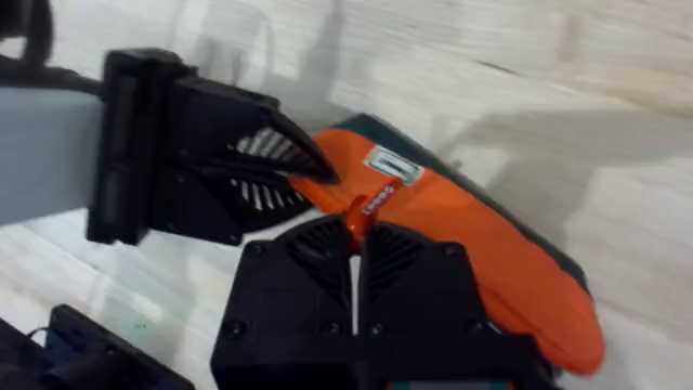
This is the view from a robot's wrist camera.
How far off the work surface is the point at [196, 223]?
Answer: Its height is 134 mm.
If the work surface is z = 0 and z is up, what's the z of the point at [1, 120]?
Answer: It's 216 mm up.
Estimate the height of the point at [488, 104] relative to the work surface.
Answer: Its height is 0 mm.
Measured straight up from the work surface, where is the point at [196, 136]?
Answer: It's 150 mm up.
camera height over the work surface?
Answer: It's 314 mm up.
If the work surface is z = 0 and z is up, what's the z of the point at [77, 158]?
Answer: Its height is 183 mm.
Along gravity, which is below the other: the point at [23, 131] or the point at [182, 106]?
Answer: The point at [182, 106] is lower.
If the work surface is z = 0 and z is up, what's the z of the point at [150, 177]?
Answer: Its height is 158 mm.
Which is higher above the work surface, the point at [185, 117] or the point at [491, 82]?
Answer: It's the point at [185, 117].
